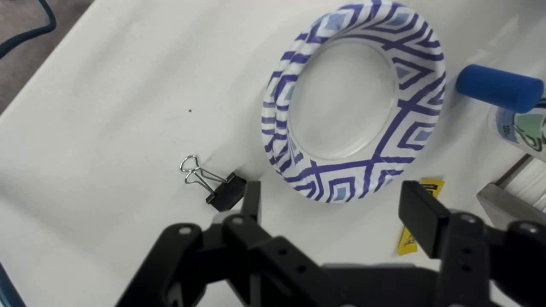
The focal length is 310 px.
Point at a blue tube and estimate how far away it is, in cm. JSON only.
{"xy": [497, 87], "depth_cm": 26.4}
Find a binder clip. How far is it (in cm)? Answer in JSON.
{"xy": [227, 192], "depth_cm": 25.7}
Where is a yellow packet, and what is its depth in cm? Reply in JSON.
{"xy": [408, 244], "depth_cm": 39.9}
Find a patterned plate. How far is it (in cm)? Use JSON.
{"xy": [345, 99], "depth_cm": 26.6}
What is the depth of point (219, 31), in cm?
20.9
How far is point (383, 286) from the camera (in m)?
0.09
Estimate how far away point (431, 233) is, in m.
0.13
